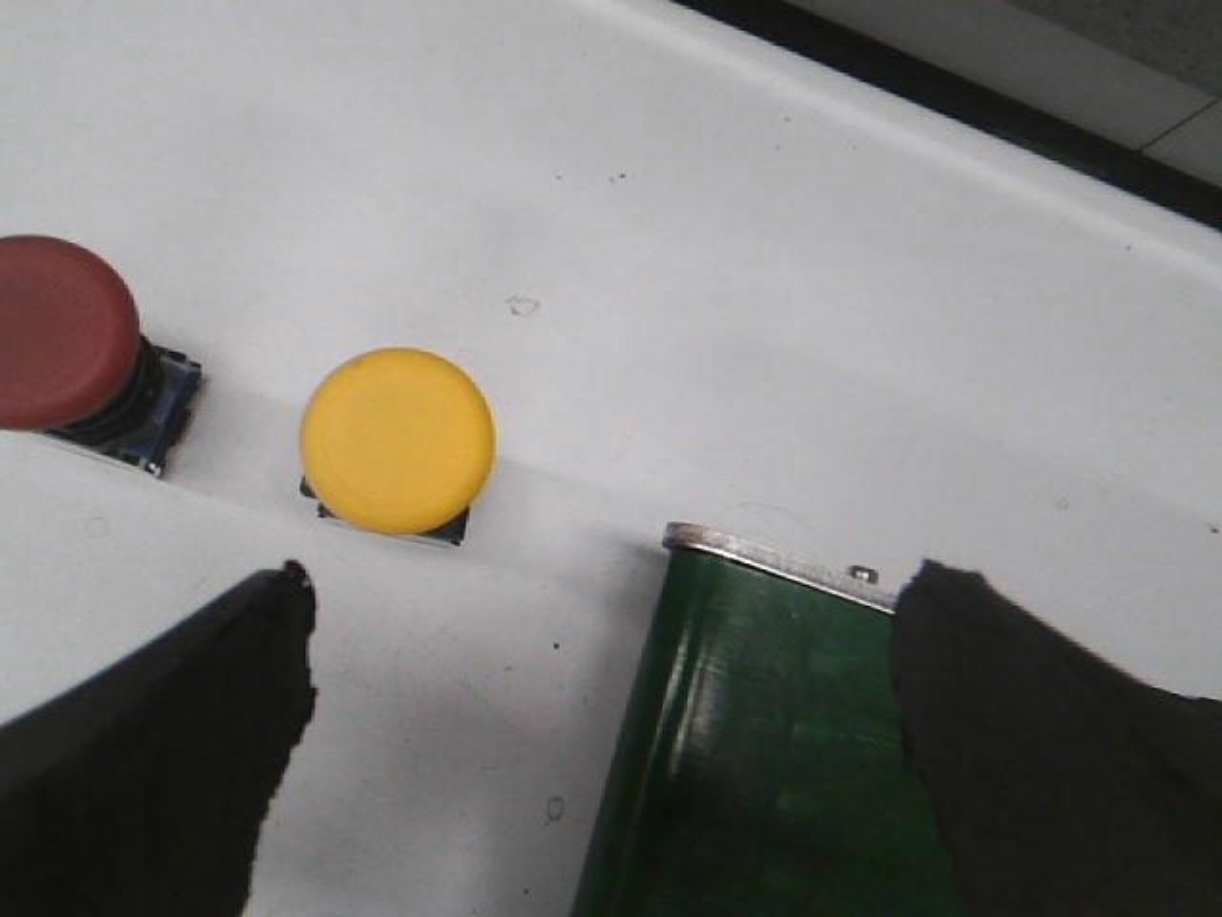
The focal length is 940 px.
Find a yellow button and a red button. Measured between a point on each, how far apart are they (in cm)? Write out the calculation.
Yellow button: at (396, 428), depth ≈ 19.2 cm
Red button: at (69, 323), depth ≈ 18.3 cm
Offset in the image plane ≈ 6.4 cm
Depth offset = 19.2 - 18.3 = 0.9 cm
Distance = √(offset in the image plane² + depth offset²) = √(6.4² + 0.9²) = 6.5 cm
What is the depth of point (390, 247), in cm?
27.8
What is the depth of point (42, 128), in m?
0.265
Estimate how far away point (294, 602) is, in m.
0.104
